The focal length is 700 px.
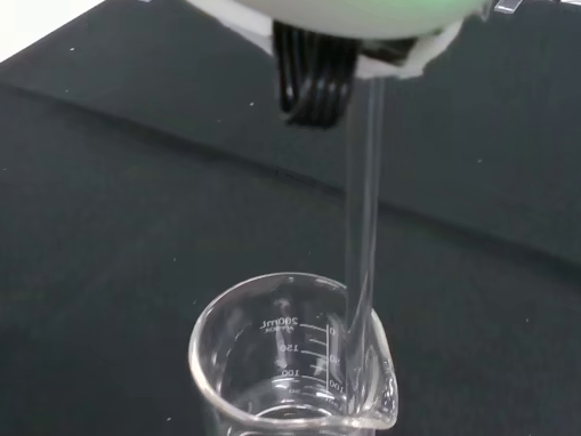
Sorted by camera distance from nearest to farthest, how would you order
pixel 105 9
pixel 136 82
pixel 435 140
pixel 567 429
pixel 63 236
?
pixel 567 429
pixel 63 236
pixel 435 140
pixel 136 82
pixel 105 9

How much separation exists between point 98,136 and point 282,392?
0.933 feet

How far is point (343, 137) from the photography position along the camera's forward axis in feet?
1.614

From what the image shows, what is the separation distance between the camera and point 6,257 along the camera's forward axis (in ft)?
1.349

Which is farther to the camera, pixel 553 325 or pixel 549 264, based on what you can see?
pixel 549 264

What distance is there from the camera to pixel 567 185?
1.466ft

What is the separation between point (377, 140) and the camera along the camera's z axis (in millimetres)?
482

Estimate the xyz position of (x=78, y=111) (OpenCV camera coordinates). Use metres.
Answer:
(-0.161, -0.081, 0.530)

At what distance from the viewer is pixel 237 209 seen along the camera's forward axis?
0.437m

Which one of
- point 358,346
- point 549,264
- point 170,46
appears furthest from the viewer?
point 170,46

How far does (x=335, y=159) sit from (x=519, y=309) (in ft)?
0.537

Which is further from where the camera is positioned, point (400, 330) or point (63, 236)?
point (63, 236)

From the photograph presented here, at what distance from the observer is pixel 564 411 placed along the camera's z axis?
1.062ft

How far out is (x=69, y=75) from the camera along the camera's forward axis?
57.1cm

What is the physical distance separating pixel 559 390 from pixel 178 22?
461 millimetres

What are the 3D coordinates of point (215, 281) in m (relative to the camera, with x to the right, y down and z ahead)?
(-0.043, 0.036, 0.392)

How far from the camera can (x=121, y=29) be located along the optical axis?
62.9cm

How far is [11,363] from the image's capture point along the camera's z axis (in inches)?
13.84

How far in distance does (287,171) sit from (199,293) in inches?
4.72

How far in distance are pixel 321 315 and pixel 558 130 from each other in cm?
30.3

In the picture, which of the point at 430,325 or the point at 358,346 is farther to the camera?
the point at 430,325

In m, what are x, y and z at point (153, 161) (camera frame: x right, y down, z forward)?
(-0.094, -0.039, 0.478)

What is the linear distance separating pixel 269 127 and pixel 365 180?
97mm
